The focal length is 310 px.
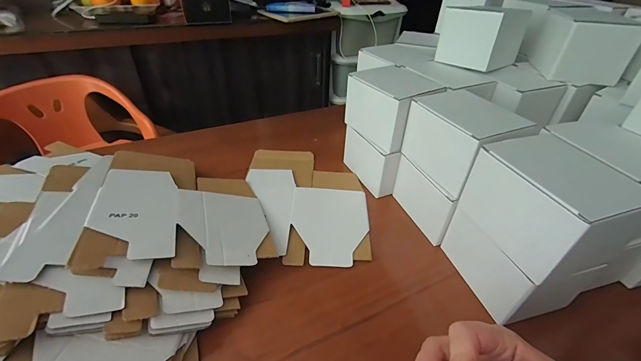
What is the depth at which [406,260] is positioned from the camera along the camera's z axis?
15.57 inches

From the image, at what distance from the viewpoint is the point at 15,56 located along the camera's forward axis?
2.749ft

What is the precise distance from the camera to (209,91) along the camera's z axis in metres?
1.154

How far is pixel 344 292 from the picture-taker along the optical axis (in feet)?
1.165

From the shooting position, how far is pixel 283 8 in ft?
3.583

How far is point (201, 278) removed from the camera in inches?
12.35

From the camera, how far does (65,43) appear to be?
34.78 inches

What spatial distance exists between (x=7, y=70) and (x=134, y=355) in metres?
1.022

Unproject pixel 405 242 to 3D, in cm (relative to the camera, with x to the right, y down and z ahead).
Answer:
(11.7, 8.5, 42.0)

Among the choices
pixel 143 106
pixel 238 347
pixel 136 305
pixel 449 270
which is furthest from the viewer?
pixel 143 106

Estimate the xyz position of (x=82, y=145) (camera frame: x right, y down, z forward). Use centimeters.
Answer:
(-69.2, -10.2, 88.7)

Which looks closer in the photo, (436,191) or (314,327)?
(314,327)

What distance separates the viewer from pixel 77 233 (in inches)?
12.02

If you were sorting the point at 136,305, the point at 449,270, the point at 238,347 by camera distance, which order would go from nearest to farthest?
the point at 136,305 < the point at 238,347 < the point at 449,270

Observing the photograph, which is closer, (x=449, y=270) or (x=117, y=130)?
(x=449, y=270)

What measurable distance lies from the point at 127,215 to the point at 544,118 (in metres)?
0.614

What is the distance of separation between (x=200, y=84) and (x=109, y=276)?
0.982 meters

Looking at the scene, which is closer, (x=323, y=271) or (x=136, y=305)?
(x=136, y=305)

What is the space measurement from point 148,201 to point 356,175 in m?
0.314

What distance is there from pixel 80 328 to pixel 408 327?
0.993 feet

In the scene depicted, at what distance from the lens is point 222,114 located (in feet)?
3.976

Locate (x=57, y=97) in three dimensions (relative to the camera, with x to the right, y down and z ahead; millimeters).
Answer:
(-711, -223, 825)

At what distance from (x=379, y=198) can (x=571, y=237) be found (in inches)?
10.70
